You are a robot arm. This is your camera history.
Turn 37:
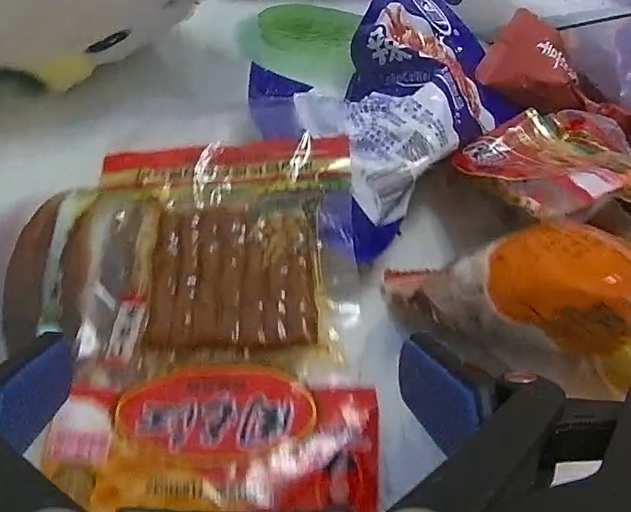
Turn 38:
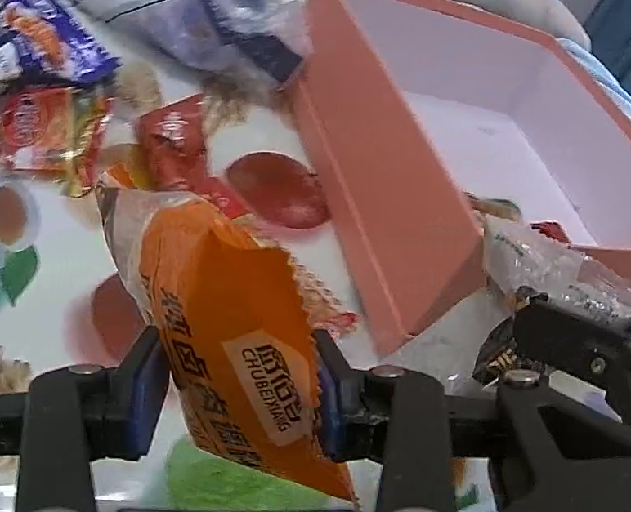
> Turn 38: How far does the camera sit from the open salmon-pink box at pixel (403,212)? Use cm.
37.6
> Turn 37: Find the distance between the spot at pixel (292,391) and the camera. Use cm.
17.5
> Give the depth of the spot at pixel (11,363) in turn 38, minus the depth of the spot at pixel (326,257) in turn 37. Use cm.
7.9
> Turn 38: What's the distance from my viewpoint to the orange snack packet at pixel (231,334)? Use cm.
12.0
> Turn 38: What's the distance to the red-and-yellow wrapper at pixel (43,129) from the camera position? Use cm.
38.9
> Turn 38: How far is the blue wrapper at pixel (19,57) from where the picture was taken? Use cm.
39.0
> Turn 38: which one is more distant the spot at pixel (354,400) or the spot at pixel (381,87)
spot at pixel (381,87)
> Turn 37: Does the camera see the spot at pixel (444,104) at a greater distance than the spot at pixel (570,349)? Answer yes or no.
yes
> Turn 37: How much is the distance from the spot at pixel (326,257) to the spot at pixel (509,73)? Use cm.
16.4
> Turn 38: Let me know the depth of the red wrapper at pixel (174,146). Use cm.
41.9
